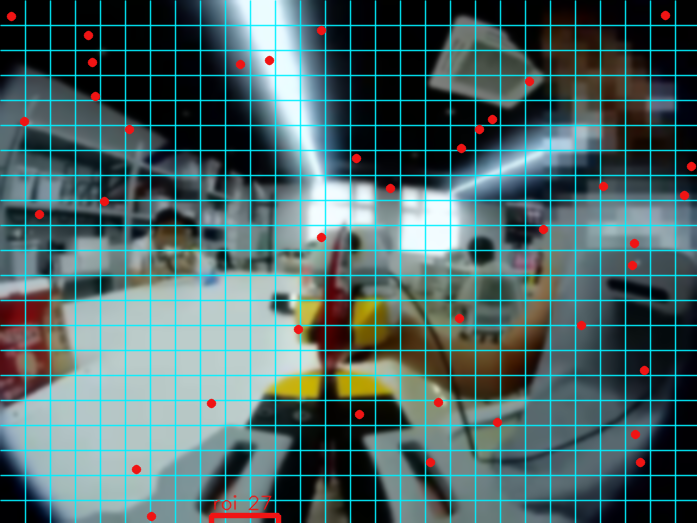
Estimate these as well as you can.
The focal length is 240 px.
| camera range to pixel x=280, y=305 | 0.8 metres |
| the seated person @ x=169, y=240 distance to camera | 1.2 metres |
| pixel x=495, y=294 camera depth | 1.5 metres |
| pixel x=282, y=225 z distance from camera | 4.8 metres |
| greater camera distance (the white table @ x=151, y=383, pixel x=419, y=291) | pixel x=419, y=291 |
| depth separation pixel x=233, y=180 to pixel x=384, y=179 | 0.8 metres |
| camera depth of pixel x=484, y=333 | 1.6 metres |
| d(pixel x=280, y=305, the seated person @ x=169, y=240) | 1.0 metres |
